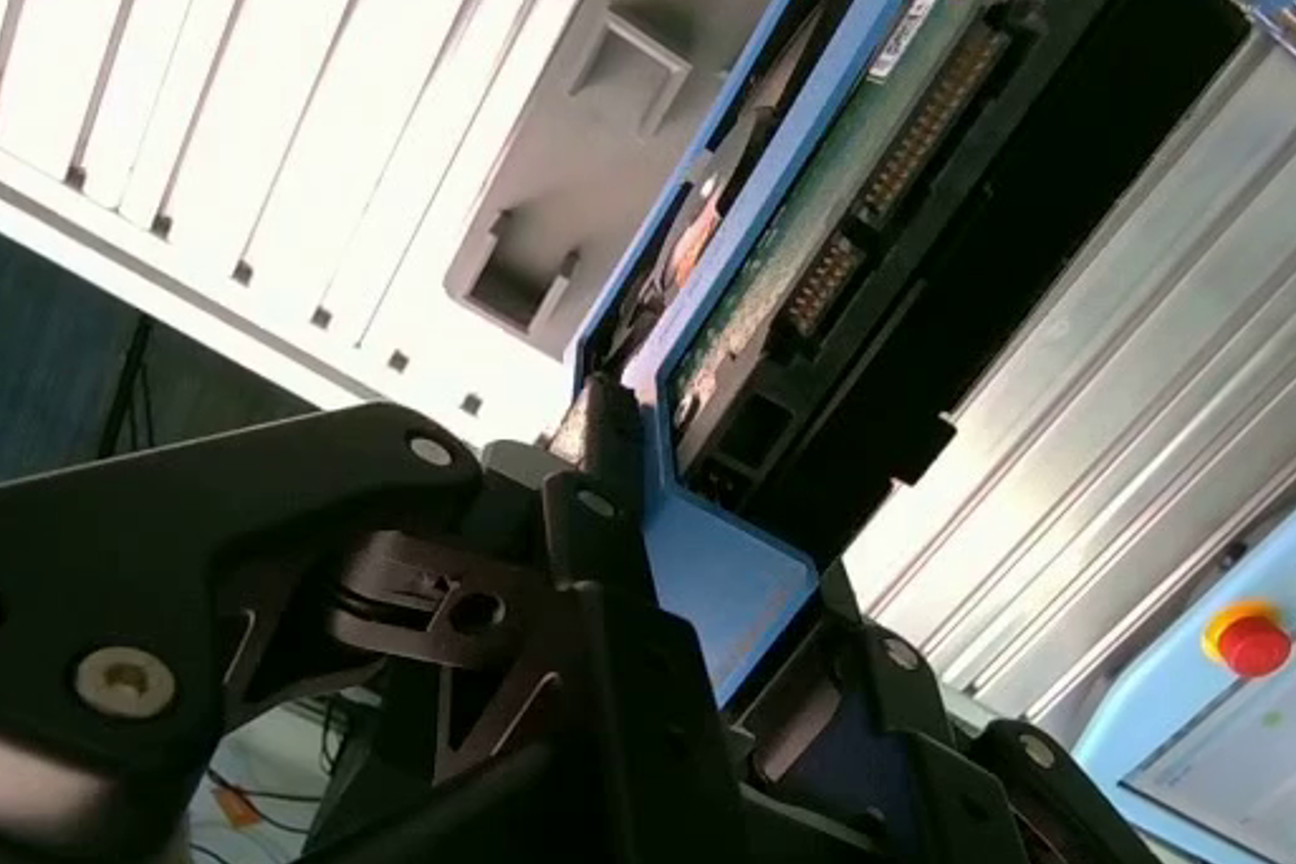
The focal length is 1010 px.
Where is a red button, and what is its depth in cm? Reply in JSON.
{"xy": [1256, 645], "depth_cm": 46.6}
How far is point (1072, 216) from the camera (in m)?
0.12
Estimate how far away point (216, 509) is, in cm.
8.9
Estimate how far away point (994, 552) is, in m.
0.52
